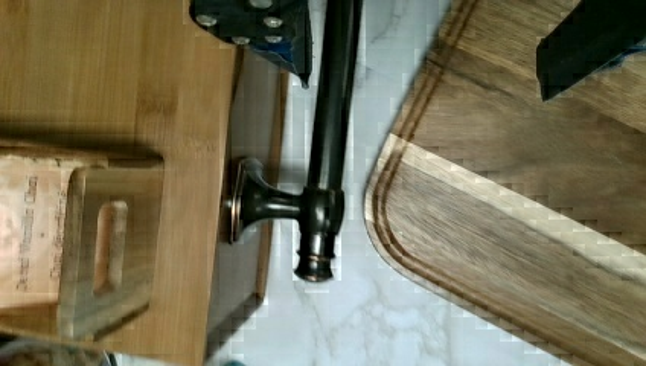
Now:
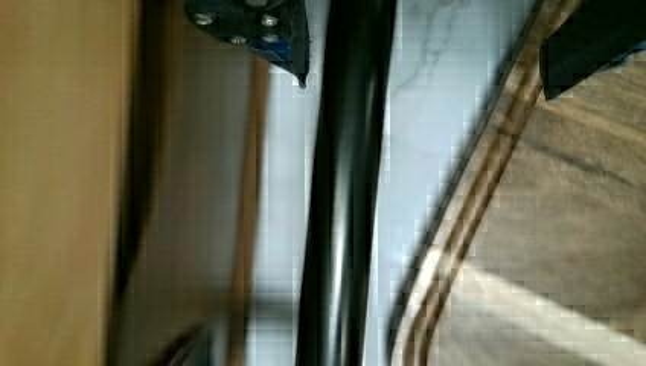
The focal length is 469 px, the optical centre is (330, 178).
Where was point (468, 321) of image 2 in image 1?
[411, 175]
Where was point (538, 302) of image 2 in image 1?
[452, 166]
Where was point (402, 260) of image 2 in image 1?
[374, 145]
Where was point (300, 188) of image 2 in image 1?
[312, 99]
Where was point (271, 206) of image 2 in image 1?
[294, 110]
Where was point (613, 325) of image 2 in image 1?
[499, 180]
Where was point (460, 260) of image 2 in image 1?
[408, 142]
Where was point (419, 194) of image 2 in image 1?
[386, 104]
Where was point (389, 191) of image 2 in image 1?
[368, 102]
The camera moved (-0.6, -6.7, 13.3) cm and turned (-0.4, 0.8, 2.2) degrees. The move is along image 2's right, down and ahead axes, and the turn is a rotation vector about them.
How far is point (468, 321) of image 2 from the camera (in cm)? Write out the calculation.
Match in image 1: (411, 175)
Lens distortion: small
Without the rotation = (411, 175) rotated by (0.4, -0.8, -2.2) degrees = (404, 169)
Disparity in y = 169 − 321 = -152 px
Pixels from centre = 169 − 178 = -9 px
Depth = (focal length × move down − pixels from centre × move ahead) / disparity = (469 × (-6.7) − (-9) × 13.3) / (-152) = (-3142.3 − (-119.7)) / (-152) = -3022.6 / (-152) = 19.9 cm
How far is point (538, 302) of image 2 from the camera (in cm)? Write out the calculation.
Match in image 1: (452, 166)
Lens distortion: small
Without the rotation = (452, 166) rotated by (0.4, -0.8, -2.2) degrees = (444, 158)
Disparity in y = 158 − 302 = -144 px
Pixels from centre = 158 − 178 = -20 px
Depth = (focal length × move down − pixels from centre × move ahead) / disparity = (469 × (-6.7) − (-20) × 13.3) / (-144) = (-3142.3 − (-266)) / (-144) = -2876.3 / (-144) = 20.0 cm
